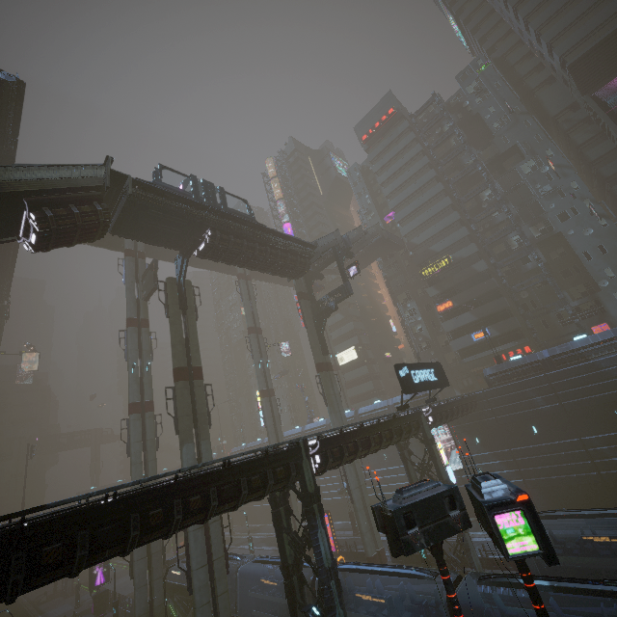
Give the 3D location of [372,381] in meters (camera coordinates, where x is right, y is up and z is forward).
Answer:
(11.86, -13.47, 57.09)

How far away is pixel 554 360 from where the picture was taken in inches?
1194

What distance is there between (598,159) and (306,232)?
4861 centimetres

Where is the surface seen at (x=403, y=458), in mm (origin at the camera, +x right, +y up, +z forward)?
(7830, -12361, 25438)

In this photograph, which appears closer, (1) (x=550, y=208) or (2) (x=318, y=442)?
(2) (x=318, y=442)

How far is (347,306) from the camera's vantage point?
64.4 metres

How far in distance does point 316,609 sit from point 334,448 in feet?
21.8

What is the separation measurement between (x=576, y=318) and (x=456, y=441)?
21114 millimetres

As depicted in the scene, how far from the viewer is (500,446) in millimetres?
32250

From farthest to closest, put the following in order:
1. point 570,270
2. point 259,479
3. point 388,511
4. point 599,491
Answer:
1. point 570,270
2. point 599,491
3. point 259,479
4. point 388,511

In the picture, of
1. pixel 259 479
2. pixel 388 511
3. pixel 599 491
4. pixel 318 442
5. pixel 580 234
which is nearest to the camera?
pixel 388 511

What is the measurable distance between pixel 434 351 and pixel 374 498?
23066mm

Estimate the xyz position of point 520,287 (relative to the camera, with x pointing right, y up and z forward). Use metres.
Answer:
(29.54, 2.89, 43.06)

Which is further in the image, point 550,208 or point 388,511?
point 550,208

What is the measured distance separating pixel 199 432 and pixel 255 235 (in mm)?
16733

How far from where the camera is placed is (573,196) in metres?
39.8

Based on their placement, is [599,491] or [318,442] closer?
[318,442]

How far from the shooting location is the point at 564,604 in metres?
14.9

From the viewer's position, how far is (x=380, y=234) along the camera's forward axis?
49.1 metres

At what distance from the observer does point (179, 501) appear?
10.7 m

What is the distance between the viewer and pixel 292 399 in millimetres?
77625

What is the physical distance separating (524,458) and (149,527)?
3452cm

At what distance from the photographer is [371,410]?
43.8 meters
